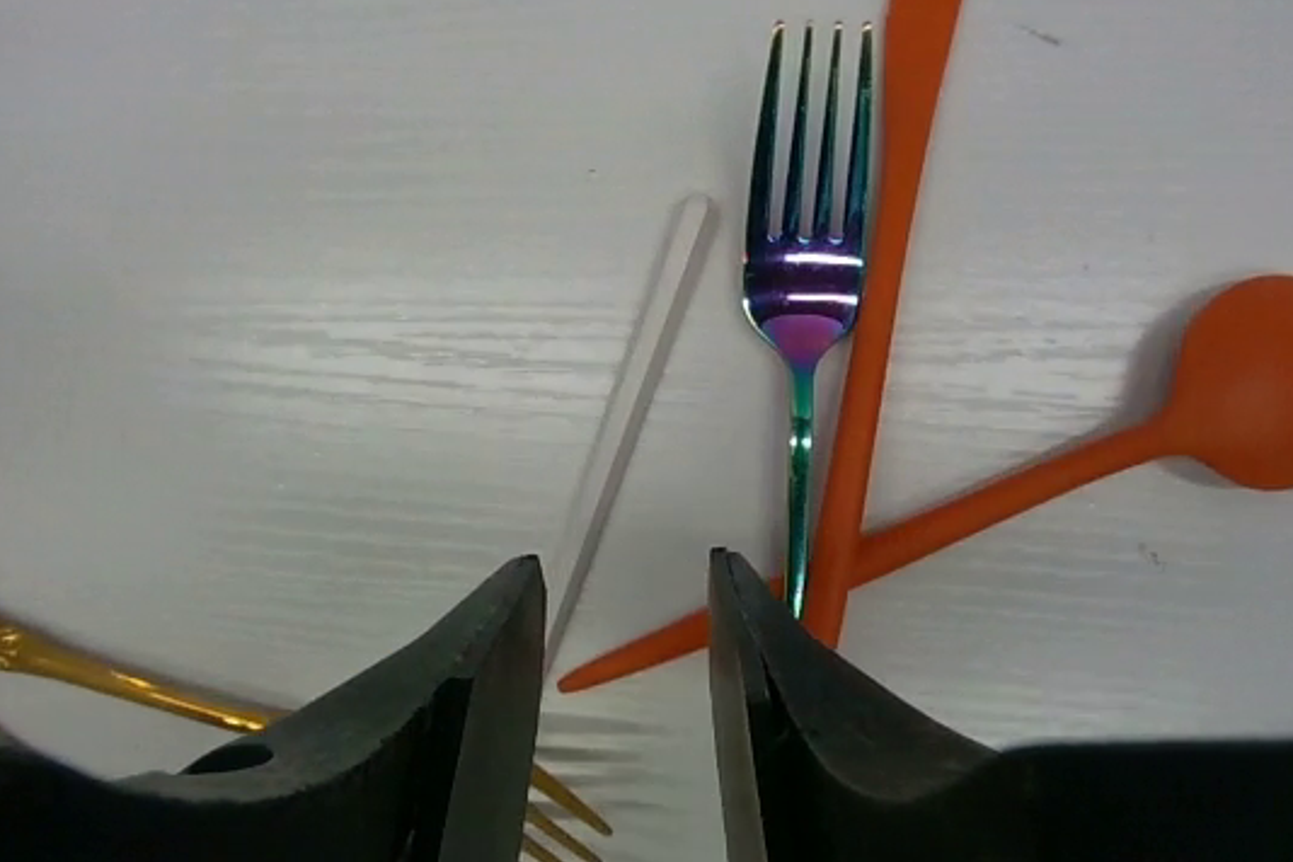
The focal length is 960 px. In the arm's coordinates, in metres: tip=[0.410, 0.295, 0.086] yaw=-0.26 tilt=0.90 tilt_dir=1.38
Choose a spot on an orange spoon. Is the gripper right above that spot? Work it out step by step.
Orange spoon: at (1236, 383)
Going straight down, the gripper lands at: (656, 549)
Offset right in the picture ≈ 0.114 m
Offset up in the picture ≈ 0.031 m
Picture right, in the arm's axes = (cos(yaw), sin(yaw)) = (cos(-0.26), sin(-0.26)) = (0.966, -0.257)
Picture up, in the arm's axes = (-sin(yaw), cos(yaw)) = (0.257, 0.966)
Move = offset right × picture right + offset up × picture up = 0.114 × (0.966, -0.257) + 0.031 × (0.257, 0.966) = (0.118, 0.001) m
New position = tip + move = (0.410, 0.295) + (0.118, 0.001) = (0.528, 0.296) m
Distance to move = √(0.118² + 0.001²) = 0.118 m
Lined up (within 0.02 m)? 0.118 ≥ 0.02, so no
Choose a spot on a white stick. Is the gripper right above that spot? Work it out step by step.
White stick: at (633, 410)
Going straight down, the gripper lands at: (656, 549)
Offset right in the picture ≈ -0.005 m
Offset up in the picture ≈ 0.029 m
Picture right, in the arm's axes = (cos(yaw), sin(yaw)) = (cos(-0.26), sin(-0.26)) = (0.966, -0.257)
Picture up, in the arm's axes = (-sin(yaw), cos(yaw)) = (0.257, 0.966)
Move = offset right × picture right + offset up × picture up = -0.005 × (0.966, -0.257) + 0.029 × (0.257, 0.966) = (0.003, 0.029) m
New position = tip + move = (0.410, 0.295) + (0.003, 0.029) = (0.413, 0.324) m
Distance to move = √(0.003² + 0.029²) = 0.029 m
Lined up (within 0.02 m)? 0.029 ≥ 0.02, so no
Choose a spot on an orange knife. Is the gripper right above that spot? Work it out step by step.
Orange knife: at (901, 156)
Going straight down, the gripper lands at: (656, 549)
Offset right in the picture ≈ 0.051 m
Offset up in the picture ≈ 0.079 m
Picture right, in the arm's axes = (cos(yaw), sin(yaw)) = (cos(-0.26), sin(-0.26)) = (0.966, -0.257)
Picture up, in the arm's axes = (-sin(yaw), cos(yaw)) = (0.257, 0.966)
Move = offset right × picture right + offset up × picture up = 0.051 × (0.966, -0.257) + 0.079 × (0.257, 0.966) = (0.070, 0.063) m
New position = tip + move = (0.410, 0.295) + (0.070, 0.063) = (0.480, 0.358) m
Distance to move = √(0.070² + 0.063²) = 0.094 m
Lined up (within 0.02 m)? 0.094 ≥ 0.02, so no
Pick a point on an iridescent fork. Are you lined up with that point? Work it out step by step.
Iridescent fork: at (805, 277)
Going straight down, the gripper lands at: (656, 549)
Offset right in the picture ≈ 0.031 m
Offset up in the picture ≈ 0.054 m
Picture right, in the arm's axes = (cos(yaw), sin(yaw)) = (cos(-0.26), sin(-0.26)) = (0.966, -0.257)
Picture up, in the arm's axes = (-sin(yaw), cos(yaw)) = (0.257, 0.966)
Move = offset right × picture right + offset up × picture up = 0.031 × (0.966, -0.257) + 0.054 × (0.257, 0.966) = (0.044, 0.044) m
New position = tip + move = (0.410, 0.295) + (0.044, 0.044) = (0.454, 0.339) m
Distance to move = √(0.044² + 0.044²) = 0.062 m
Lined up (within 0.02 m)? 0.062 ≥ 0.02, so no
